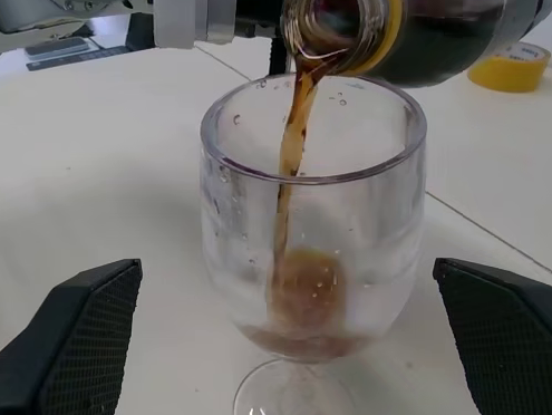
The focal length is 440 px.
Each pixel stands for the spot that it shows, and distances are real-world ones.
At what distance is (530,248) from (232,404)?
0.254 meters

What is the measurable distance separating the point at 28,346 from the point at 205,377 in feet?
0.644

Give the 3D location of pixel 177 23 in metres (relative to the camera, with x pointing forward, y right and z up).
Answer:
(0.166, -0.037, 0.069)

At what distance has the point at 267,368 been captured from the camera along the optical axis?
248 mm

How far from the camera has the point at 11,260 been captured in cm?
30.2

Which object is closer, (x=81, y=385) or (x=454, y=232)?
(x=81, y=385)

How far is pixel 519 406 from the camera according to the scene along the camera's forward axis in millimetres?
75

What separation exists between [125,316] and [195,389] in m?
0.167

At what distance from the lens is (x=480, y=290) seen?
0.288 ft

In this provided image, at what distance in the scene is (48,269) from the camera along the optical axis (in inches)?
11.70

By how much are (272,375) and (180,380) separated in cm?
5.2

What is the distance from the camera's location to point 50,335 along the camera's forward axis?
2.45 inches

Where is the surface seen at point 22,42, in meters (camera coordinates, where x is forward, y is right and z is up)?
(0.218, -0.129, 0.084)

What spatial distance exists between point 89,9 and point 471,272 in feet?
0.646

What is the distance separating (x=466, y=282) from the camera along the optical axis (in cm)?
9.2

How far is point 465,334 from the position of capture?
0.305 ft

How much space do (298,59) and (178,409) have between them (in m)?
0.187

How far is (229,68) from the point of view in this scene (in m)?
0.590

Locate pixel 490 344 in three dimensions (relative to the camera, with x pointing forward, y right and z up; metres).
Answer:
(0.083, 0.040, -0.025)
